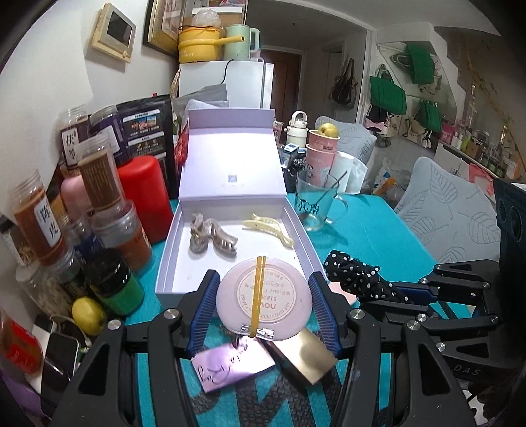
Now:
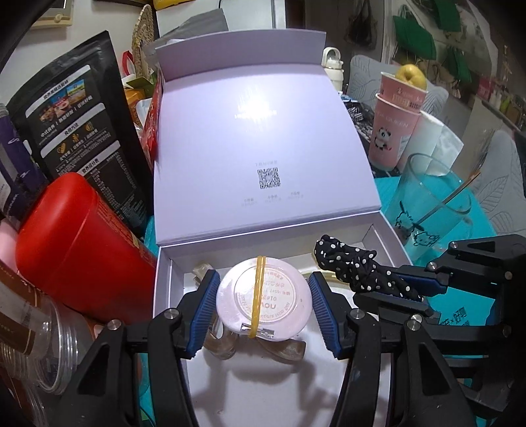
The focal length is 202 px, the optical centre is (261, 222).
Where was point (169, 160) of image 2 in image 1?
[190, 166]
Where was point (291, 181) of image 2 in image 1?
[242, 180]
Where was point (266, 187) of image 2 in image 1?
[230, 181]
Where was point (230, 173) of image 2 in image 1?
[216, 175]
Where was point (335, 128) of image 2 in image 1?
[268, 161]
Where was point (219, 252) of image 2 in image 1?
[205, 207]
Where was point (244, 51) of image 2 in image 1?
[231, 119]
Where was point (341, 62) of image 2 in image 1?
[305, 123]
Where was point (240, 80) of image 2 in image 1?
[227, 135]
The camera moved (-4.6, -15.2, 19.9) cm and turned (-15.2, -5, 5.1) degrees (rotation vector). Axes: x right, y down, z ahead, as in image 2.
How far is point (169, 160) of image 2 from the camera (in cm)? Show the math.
Same point in image 1: (190, 166)
Lens distortion: too large to triangulate
Depth by eye ≈ 17.9 cm
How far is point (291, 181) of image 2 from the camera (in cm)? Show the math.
Same point in image 1: (242, 180)
Lens distortion: small
Corrected for the turn = (242, 180) rotated by (15.2, 5, -5.1) degrees = (252, 121)
Parallax in y = 121 - 181 = -60 px
Pixels from centre = 121 - 222 = -101 px
Depth = (focal length · move down - pixels from centre · move ahead) / parallax = (202 · (-15.2) - (-101) · 19.9) / (-60) = (-3070.4 - (-2009.9)) / (-60) = -1060.5 / (-60) = 17.7 cm
